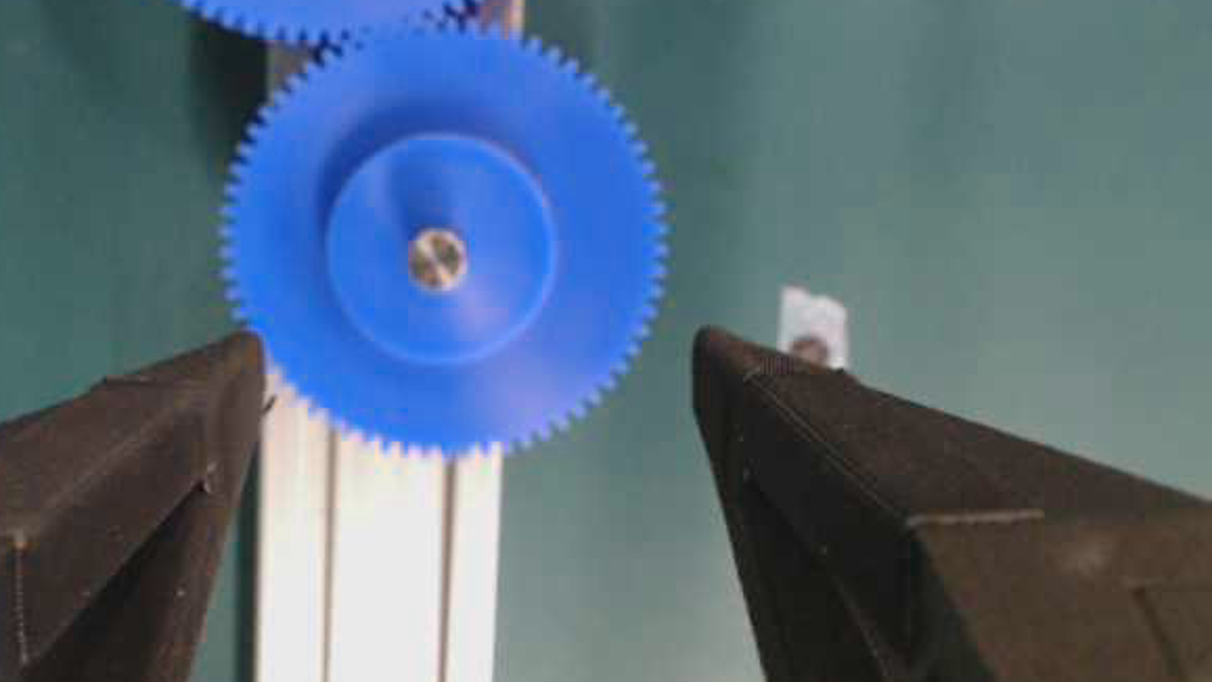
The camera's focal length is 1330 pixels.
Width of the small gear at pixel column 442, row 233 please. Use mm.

102

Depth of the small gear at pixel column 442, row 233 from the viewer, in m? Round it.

0.28

